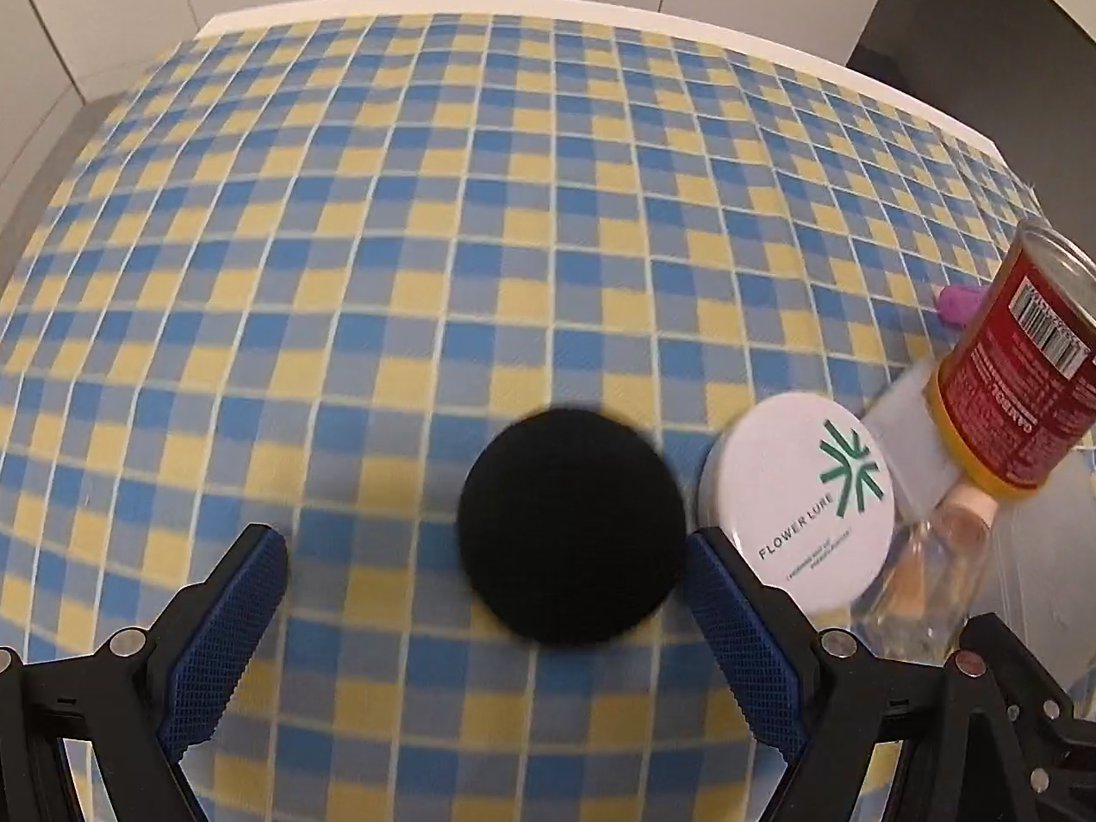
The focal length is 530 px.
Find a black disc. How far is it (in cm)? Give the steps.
Location: (569, 514)
Opposite edges: (486, 605), (654, 451)
Span in pixels = √((654 − 486)² + (605 − 451)²) = 228 px
Actual span ≈ 5.1 cm
Distance = focal length × actual span / span in pixels = 530 × 5.1 / 228 = 11.9 cm
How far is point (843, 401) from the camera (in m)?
0.135
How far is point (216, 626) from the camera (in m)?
0.078
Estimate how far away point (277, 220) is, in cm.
15.9
